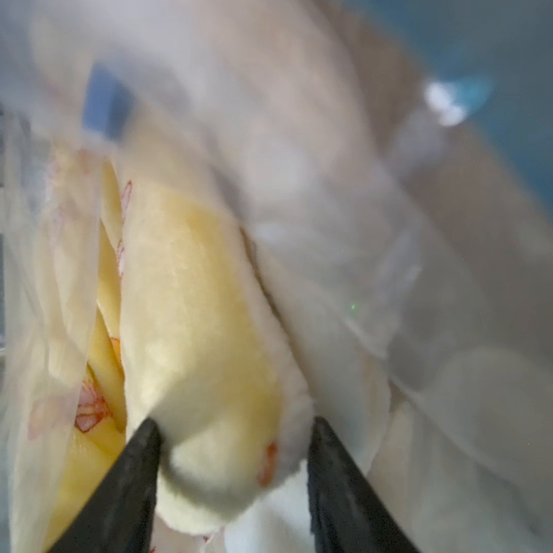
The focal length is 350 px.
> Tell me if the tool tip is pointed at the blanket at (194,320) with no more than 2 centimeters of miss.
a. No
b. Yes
a.
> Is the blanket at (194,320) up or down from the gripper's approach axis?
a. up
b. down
a.
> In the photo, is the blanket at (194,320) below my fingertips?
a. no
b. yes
a.
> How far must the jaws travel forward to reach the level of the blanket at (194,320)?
0.9 centimeters
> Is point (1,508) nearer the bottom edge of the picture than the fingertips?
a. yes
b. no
a.
